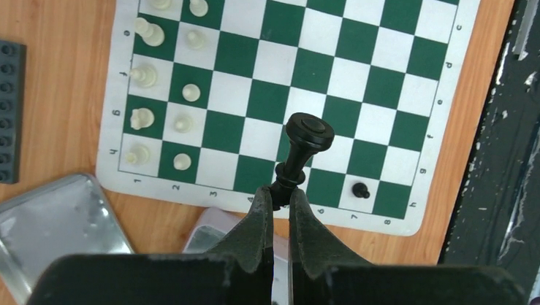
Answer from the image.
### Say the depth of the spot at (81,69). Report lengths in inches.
Roughly 11.7 inches from the viewpoint.

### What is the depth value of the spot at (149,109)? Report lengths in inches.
The depth is 11.9 inches.

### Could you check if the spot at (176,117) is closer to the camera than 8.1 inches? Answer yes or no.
No

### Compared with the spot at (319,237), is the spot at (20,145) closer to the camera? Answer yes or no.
No

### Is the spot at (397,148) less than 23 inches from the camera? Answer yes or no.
Yes

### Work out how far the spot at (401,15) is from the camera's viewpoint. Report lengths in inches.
The depth is 11.9 inches.

